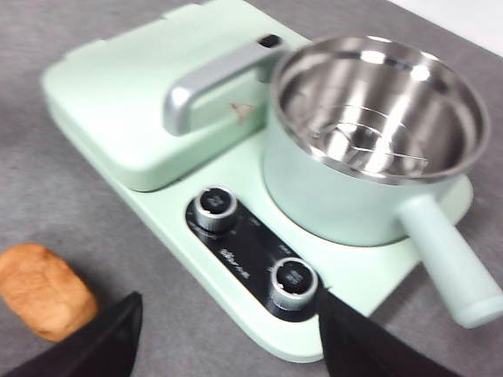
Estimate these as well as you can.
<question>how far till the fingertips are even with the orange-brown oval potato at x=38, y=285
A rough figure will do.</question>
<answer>about 0.16 meters</answer>
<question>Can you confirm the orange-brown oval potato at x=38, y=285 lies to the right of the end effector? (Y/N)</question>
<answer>N</answer>
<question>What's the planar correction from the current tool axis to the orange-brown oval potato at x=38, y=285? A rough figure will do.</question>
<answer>0.14 meters left, 0.09 meters down</answer>
